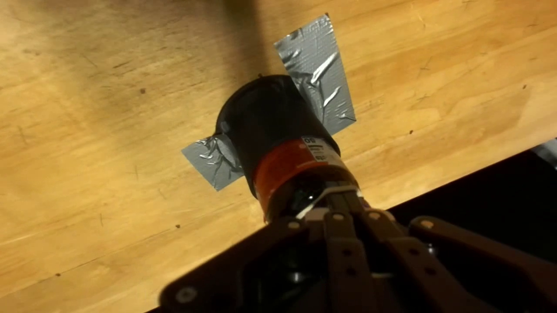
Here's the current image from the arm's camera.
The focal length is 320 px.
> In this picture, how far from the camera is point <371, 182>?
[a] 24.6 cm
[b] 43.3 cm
[b]
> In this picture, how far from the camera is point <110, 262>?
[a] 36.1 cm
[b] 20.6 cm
[a]
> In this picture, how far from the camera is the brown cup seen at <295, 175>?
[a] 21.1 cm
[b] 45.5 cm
[a]
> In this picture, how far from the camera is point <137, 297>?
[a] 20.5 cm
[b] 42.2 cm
[b]
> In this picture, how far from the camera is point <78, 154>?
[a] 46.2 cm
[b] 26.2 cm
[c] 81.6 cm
[b]
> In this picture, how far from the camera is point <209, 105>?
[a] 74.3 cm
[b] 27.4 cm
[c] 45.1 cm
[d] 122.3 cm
[b]
